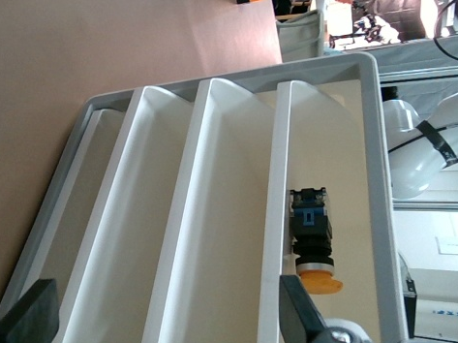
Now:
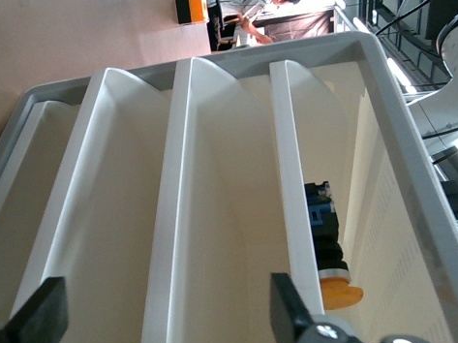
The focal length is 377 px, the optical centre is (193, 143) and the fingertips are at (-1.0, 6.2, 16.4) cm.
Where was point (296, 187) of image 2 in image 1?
[278, 198]
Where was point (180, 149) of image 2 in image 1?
[193, 161]
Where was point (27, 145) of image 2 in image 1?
[86, 148]
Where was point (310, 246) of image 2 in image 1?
[280, 249]
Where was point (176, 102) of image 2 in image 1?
[194, 120]
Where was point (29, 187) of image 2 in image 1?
[88, 182]
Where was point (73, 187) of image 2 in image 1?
[114, 189]
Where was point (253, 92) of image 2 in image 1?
[268, 103]
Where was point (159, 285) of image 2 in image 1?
[164, 277]
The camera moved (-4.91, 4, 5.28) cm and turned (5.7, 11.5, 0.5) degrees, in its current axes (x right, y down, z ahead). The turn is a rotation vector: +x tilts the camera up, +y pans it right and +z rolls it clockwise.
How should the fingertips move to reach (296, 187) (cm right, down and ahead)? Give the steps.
Same point in image 1: (278, 198)
Lens distortion: small
Without the rotation = (278, 198) rotated by (-5.7, -11.5, -0.5) degrees = (202, 235)
Parallax in x = 202 - 296 = -94 px
Pixels from centre = 202 - 193 = 9 px
Depth = (focal length * move right - pixels from centre * move ahead) / parallax = (377 * (-4.91) - 9 * 5.28) / (-94) = (-1851.07 - 47.52) / (-94) = -1898.59 / (-94) = 20.2 cm
Right of the camera = (x - centre x) * depth / focal length = (296 - 193) * 20.2 / 377 = 5.5 cm
Down from the camera = (y - centre y) * depth / focal length = (187 - 143) * 20.2 / 377 = 2.4 cm
Offset = (right, down, depth) - fingertips = (5.5, 2.4, 20.2) - (-1.0, 6.2, 16.4) = (6.5, -3.8, 3.8) cm
If I closed now, would that point be between the fingertips? no
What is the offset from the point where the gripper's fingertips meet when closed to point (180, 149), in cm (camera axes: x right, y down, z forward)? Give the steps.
Same point in image 1: (193, 161)
Lens distortion: small
Without the rotation = (193, 161) rotated by (-5.7, -11.5, -0.5) degrees = (116, 200)
Parallax in x = 116 - 180 = -64 px
Pixels from centre = 116 - 193 = -77 px
Depth = (focal length * move right - pixels from centre * move ahead) / parallax = (377 * (-4.91) - (-77) * 5.28) / (-64) = (-1851.07 - (-406.56)) / (-64) = -1444.51 / (-64) = 22.6 cm
Right of the camera = (x - centre x) * depth / focal length = (180 - 193) * 22.6 / 377 = -0.8 cm
Down from the camera = (y - centre y) * depth / focal length = (149 - 143) * 22.6 / 377 = 0.4 cm
Offset = (right, down, depth) - fingertips = (-0.8, 0.4, 22.6) - (-1.0, 6.2, 16.4) = (0.2, -5.8, 6.2) cm
If I closed now, would that point be between the fingertips? no
